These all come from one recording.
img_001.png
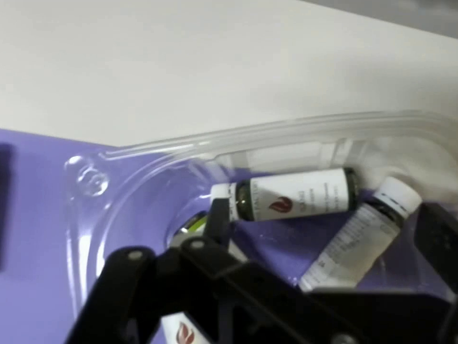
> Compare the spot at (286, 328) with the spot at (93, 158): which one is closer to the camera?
the spot at (286, 328)
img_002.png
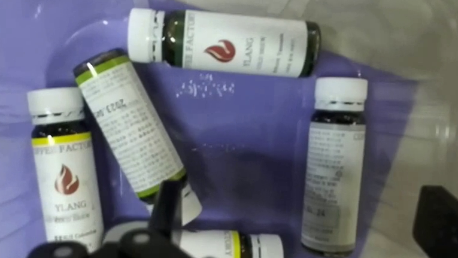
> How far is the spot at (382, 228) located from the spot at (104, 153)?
5.6 inches
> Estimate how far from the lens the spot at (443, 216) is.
5.6 inches
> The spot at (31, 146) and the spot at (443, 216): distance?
6.7 inches
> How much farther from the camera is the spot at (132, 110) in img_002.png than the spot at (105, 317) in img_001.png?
3.8 inches
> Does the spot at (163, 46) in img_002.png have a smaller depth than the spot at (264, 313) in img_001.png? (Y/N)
N
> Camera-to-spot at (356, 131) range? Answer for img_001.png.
8.0 inches
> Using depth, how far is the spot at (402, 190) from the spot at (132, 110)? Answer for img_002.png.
5.4 inches
